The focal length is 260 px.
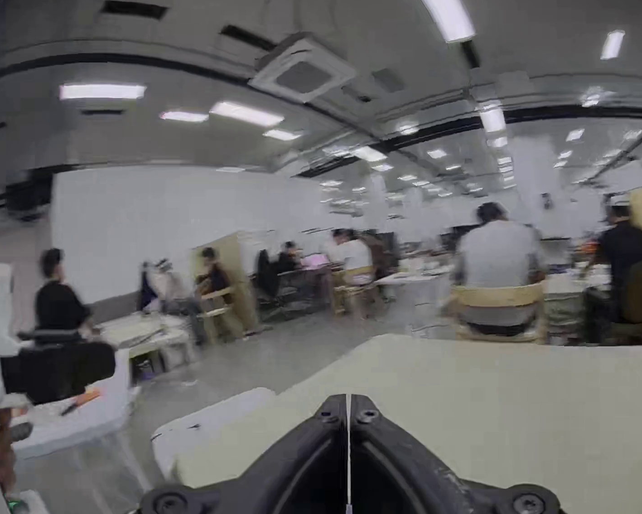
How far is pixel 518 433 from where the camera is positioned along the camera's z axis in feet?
1.307

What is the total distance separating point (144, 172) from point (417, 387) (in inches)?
211.81

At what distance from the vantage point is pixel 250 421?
2.361ft

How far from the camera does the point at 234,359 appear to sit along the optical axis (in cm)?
267.6

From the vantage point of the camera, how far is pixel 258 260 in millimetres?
3940

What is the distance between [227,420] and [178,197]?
4.607 meters

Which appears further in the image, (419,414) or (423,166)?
(423,166)

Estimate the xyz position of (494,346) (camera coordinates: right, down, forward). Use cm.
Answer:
(76.3, 38.2, 91.0)

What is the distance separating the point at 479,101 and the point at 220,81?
5.590 metres

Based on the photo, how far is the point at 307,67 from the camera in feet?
8.615

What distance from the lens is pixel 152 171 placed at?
4.162 m

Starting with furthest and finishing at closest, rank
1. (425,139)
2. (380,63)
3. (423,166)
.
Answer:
(423,166)
(425,139)
(380,63)

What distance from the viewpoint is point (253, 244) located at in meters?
4.629

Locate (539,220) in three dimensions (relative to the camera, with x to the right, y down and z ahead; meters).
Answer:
(4.955, -1.013, 4.446)

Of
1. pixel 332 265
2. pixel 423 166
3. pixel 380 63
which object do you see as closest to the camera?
pixel 332 265

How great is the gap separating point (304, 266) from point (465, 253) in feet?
10.194

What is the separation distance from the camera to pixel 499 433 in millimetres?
426

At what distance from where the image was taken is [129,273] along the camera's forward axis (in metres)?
3.620

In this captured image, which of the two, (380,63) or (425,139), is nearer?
(380,63)

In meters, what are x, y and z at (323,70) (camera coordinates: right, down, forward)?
(-0.047, -2.363, 2.745)

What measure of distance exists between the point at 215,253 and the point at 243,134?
97.83 inches

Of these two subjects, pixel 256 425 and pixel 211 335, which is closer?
pixel 256 425

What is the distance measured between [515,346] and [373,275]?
2668 mm
